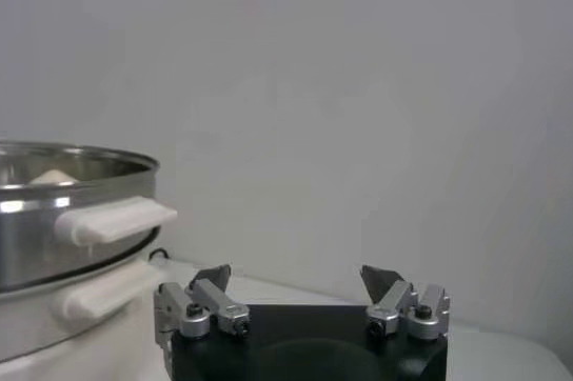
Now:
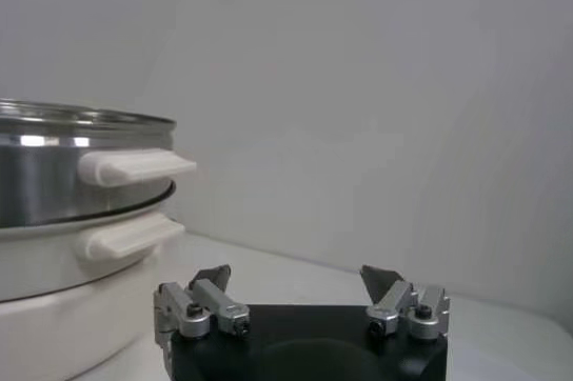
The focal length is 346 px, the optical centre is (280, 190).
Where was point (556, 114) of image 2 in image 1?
[539, 141]
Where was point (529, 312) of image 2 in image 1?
[520, 337]
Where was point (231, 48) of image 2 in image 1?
[217, 78]
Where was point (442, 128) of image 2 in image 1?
[428, 156]
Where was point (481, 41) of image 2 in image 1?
[463, 71]
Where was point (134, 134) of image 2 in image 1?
[113, 186]
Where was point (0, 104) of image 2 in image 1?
out of view
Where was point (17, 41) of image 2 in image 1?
[4, 71]
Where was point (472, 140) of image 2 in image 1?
[457, 167]
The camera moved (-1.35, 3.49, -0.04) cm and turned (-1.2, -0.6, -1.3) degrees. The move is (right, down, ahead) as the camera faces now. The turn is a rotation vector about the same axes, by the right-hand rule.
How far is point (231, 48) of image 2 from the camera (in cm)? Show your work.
Match in image 1: (217, 78)
Lens distortion: small
With the camera's turn undone = (217, 78) rotated by (1.2, 0.6, 1.3) degrees = (223, 69)
Shift in y = 69 - 48 = 21 px
Pixels from centre = 69 - 190 = -121 px
Depth = (focal length * move down - pixels from centre * move ahead) / shift = (346 * 3.49 - (-121) * (-0.04)) / 21 = (1207.54 - 4.84) / 21 = 1202.7 / 21 = 57.3 cm
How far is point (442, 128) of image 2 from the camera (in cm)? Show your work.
Match in image 1: (428, 156)
Lens distortion: small
With the camera's turn undone = (428, 156) rotated by (1.2, 0.6, 1.3) degrees = (433, 152)
Shift in y = 152 - 128 = 24 px
Pixels from centre = 152 - 190 = -38 px
Depth = (focal length * move down - pixels from centre * move ahead) / shift = (346 * 3.49 - (-38) * (-0.04)) / 24 = (1207.54 - 1.52) / 24 = 1206.02 / 24 = 50.3 cm
